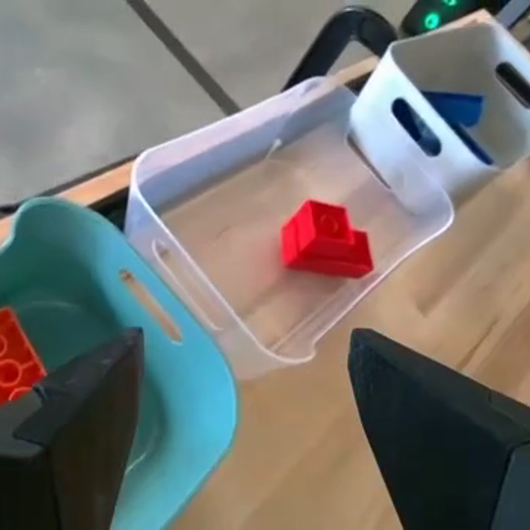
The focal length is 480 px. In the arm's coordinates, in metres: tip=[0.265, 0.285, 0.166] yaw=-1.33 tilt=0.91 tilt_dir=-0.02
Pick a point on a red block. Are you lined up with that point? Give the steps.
Red block: at (329, 240)
Spot straight below the gripper: (127, 462)
Gap right in the picture ≈ 0.113 m
Gap up in the picture ≈ 0.137 m
Picture right, in the arm's axes = (cos(yaw), sin(yaw)) = (cos(-1.33), sin(-1.33)) = (0.238, -0.971)
Picture up, in the arm's axes = (-sin(yaw), cos(yaw)) = (0.971, 0.238)
Move = gap right * picture right + gap up * picture up = 0.113 * (0.238, -0.971) + 0.137 * (0.971, 0.238) = (0.160, -0.077) m
New position = tip + move = (0.265, 0.285) + (0.160, -0.077) = (0.425, 0.208) m
Distance to move = sqrt(0.160^2 + (-0.077)^2) = 0.178 m
Lined up (within 0.02 m)? 0.178 >= 0.02, so no
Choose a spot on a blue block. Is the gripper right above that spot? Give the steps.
Blue block: at (455, 109)
Spot straight below the gripper: (127, 462)
Gap right in the picture ≈ 0.278 m
Gap up in the picture ≈ 0.324 m
Picture right, in the arm's axes = (cos(yaw), sin(yaw)) = (cos(-1.33), sin(-1.33)) = (0.238, -0.971)
Picture up, in the arm's axes = (-sin(yaw), cos(yaw)) = (0.971, 0.238)
Move = gap right * picture right + gap up * picture up = 0.278 * (0.238, -0.971) + 0.324 * (0.971, 0.238) = (0.381, -0.193) m
New position = tip + move = (0.265, 0.285) + (0.381, -0.193) = (0.646, 0.092) m
Distance to move = sqrt(0.381^2 + (-0.193)^2) = 0.427 m
Lined up (within 0.02 m)? 0.427 >= 0.02, so no
